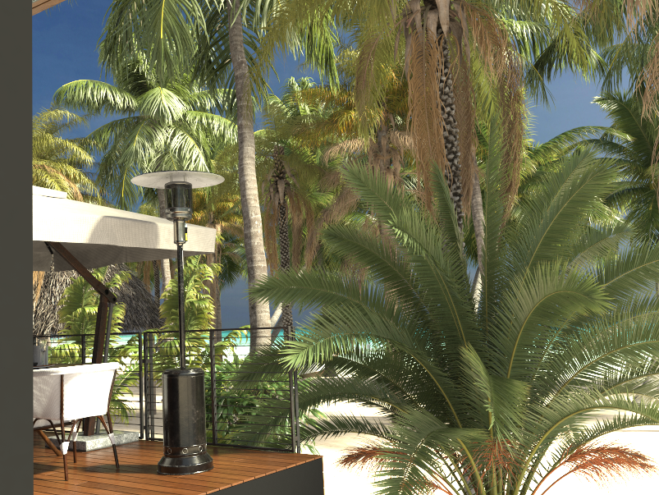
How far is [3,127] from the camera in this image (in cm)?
359

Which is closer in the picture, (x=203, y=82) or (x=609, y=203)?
(x=203, y=82)

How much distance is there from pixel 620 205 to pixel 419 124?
24248mm

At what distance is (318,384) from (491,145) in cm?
284

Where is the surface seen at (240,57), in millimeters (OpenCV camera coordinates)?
(-1818, -3868, 14663)

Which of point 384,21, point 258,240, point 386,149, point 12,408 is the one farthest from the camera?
point 386,149

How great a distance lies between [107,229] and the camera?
17.8 feet

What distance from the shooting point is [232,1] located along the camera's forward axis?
14881 millimetres

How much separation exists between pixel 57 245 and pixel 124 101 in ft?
84.8

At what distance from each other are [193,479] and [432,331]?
353 centimetres

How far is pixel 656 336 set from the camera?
6.18m

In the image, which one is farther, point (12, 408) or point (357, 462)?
point (357, 462)

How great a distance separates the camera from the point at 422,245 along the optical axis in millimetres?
6135

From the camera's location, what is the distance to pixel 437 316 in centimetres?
728

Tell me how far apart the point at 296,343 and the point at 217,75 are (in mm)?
12720

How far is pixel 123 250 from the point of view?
712cm

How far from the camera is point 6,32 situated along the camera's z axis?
366 cm

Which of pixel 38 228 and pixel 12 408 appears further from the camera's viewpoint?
pixel 38 228

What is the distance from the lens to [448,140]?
32.2 feet

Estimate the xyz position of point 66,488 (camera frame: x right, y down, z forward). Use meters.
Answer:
(-1.75, 1.60, 4.81)

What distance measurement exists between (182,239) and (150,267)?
35338mm

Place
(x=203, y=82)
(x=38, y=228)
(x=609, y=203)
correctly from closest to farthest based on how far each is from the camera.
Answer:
(x=38, y=228)
(x=203, y=82)
(x=609, y=203)

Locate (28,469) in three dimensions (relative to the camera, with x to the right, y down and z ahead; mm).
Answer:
(-1479, 1088, 3545)
